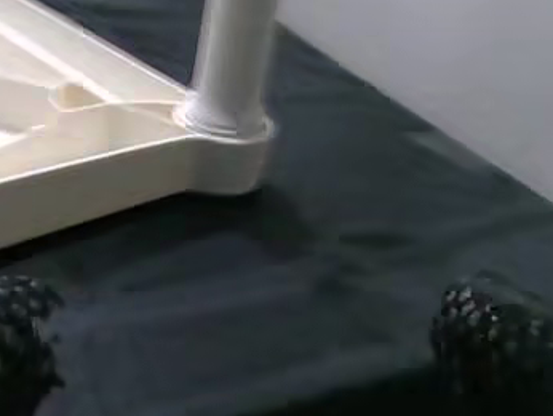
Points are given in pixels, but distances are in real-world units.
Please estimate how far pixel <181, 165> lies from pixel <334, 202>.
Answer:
10 cm
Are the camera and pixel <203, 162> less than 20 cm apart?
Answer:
no
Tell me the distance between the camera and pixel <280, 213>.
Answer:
36 cm
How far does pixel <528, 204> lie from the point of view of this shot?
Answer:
45 cm
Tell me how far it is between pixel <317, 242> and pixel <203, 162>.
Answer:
7 cm
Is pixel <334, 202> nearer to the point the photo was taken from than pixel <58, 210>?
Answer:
no
